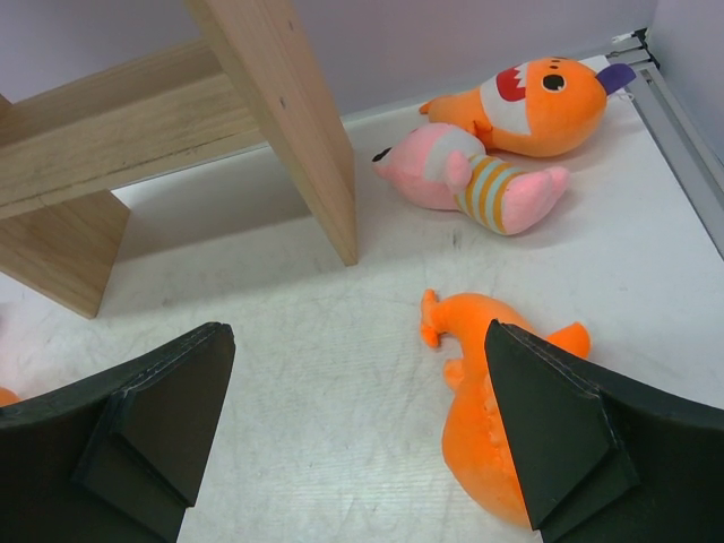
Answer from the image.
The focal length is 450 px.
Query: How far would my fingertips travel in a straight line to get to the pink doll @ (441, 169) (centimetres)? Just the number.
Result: 34.5
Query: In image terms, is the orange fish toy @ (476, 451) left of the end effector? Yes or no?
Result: no
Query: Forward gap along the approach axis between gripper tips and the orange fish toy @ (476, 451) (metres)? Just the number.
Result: 0.021
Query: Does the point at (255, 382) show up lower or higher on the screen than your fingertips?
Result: lower
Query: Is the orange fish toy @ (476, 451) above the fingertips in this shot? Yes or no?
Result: no
